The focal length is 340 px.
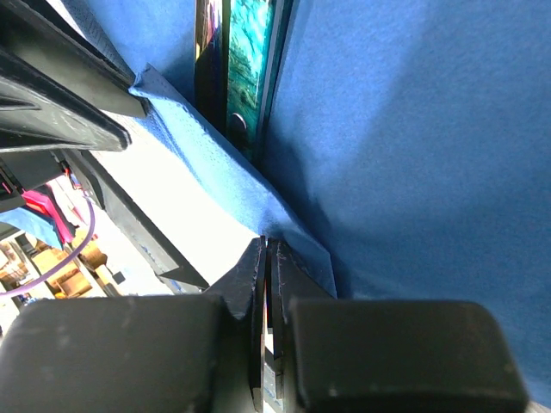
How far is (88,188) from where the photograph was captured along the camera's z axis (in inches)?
16.80

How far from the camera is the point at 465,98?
0.064 metres

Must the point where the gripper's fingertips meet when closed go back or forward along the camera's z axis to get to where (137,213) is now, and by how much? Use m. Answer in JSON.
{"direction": "forward", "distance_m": 0.207}

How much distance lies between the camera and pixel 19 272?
129.12 inches

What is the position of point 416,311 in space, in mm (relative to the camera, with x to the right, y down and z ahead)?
(14, 11, 33)

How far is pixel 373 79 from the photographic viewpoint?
75 millimetres

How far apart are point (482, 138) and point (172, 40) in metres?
0.107

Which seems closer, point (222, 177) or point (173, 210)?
point (222, 177)

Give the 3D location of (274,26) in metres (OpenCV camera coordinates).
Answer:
(-0.001, -0.043, 0.079)

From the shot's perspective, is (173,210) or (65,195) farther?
(65,195)

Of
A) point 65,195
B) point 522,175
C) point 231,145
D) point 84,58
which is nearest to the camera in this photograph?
point 522,175

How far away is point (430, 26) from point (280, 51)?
0.125 ft

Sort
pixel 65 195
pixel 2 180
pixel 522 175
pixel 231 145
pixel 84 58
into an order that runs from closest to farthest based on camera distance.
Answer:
pixel 522 175 → pixel 231 145 → pixel 84 58 → pixel 2 180 → pixel 65 195

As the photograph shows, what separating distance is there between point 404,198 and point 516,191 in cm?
2.6

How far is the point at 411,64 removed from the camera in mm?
68

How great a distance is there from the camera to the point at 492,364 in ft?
0.100

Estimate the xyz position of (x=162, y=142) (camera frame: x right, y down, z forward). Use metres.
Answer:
(-0.061, -0.034, 0.178)

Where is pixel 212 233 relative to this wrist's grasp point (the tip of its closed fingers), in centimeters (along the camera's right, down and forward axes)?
(-3.8, -0.1, 6.1)

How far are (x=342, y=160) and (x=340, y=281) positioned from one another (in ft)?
0.184

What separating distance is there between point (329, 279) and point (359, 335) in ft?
0.317

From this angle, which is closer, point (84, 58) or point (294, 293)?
point (294, 293)

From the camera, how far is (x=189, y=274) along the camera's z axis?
1.057ft

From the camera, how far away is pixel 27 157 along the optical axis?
0.408 metres

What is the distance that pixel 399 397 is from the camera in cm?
2.9

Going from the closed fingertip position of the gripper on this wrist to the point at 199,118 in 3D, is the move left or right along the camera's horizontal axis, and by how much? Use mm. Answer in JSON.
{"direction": "left", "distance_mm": 25}

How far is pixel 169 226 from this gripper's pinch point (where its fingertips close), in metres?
0.154

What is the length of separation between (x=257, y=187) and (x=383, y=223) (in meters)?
0.044
